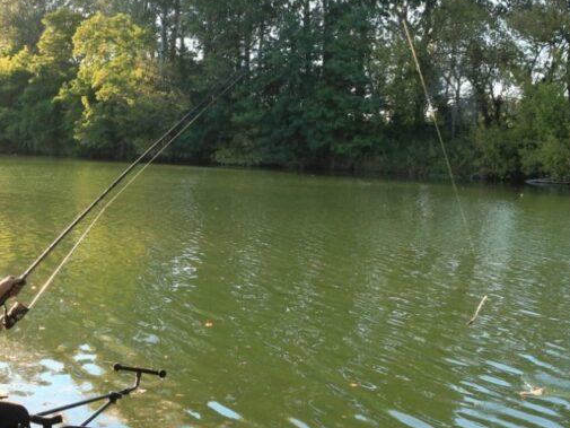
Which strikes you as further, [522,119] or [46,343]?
[522,119]

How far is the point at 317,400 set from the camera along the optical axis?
6.91m

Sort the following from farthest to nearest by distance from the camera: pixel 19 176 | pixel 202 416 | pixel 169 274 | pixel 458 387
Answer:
pixel 19 176, pixel 169 274, pixel 458 387, pixel 202 416

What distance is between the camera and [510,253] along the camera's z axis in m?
16.5

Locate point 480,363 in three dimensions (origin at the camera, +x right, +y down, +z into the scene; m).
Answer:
(2.23, 1.71, 8.49)

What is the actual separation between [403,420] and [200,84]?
47.4 m

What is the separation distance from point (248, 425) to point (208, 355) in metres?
1.98

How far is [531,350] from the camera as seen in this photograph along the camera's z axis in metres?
9.14

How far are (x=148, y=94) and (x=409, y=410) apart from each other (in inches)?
1911

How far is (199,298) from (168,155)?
44.5 meters

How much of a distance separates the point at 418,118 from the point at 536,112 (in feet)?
27.9

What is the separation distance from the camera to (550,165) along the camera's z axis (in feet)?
143

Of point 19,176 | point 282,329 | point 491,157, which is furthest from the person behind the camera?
point 491,157

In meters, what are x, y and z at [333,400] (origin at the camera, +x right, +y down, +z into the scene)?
(0.46, 1.78, 6.95)

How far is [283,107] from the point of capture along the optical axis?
51624 millimetres

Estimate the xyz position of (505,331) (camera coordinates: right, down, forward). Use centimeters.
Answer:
(295, 158, 998)

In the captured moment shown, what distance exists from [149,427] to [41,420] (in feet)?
7.33

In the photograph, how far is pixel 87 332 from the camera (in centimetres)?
863

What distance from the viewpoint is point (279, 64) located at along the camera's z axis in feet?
164

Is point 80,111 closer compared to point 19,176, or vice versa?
point 19,176

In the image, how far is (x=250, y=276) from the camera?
12438mm

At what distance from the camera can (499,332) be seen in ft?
32.5
